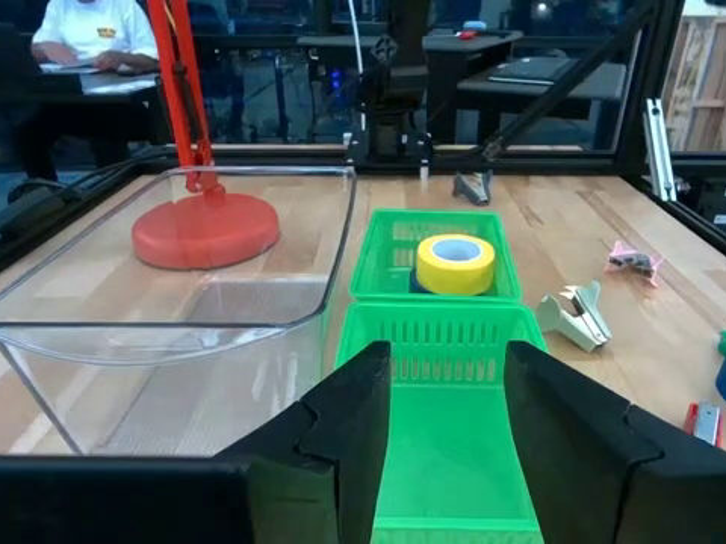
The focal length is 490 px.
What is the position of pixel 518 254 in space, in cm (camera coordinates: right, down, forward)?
(16.3, -1.8, 50.2)

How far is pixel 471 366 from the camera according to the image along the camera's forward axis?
327mm

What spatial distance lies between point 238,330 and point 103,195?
540 millimetres

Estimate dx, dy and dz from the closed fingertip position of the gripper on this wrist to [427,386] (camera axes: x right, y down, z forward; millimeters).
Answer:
(26, 58, 223)

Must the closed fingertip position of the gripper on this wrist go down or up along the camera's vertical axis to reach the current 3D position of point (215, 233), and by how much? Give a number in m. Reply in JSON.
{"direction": "up", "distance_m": 0.058}

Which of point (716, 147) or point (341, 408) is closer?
point (341, 408)

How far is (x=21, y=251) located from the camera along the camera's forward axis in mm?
516

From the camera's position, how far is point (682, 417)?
0.296 meters

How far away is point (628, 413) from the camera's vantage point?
68mm

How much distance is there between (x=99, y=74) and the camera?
7.403ft

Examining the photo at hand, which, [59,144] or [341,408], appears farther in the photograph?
[59,144]

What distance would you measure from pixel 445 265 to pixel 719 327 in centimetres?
23.7

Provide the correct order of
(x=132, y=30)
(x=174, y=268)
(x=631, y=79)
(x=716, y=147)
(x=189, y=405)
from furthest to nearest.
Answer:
1. (x=716, y=147)
2. (x=132, y=30)
3. (x=631, y=79)
4. (x=174, y=268)
5. (x=189, y=405)

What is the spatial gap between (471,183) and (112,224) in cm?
45.0

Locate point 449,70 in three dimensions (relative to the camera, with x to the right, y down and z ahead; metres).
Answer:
(0.210, -0.483, 1.161)

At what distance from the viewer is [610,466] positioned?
0.193 ft

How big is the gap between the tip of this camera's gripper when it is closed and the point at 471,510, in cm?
17.6

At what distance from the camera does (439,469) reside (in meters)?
0.270

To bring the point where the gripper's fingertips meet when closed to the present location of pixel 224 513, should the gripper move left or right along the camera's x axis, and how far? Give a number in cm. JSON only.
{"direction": "left", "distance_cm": 2.9}

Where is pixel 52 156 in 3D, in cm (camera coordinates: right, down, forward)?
(-164.6, -61.5, 272.4)

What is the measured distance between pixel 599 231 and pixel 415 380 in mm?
344

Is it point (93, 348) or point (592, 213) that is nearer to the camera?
point (93, 348)

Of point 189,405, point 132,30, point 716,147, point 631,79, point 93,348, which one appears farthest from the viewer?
point 716,147

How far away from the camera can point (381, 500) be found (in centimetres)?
25.4

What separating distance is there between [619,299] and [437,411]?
22.3 centimetres

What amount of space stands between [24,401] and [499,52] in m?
1.388

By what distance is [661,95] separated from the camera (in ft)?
2.197
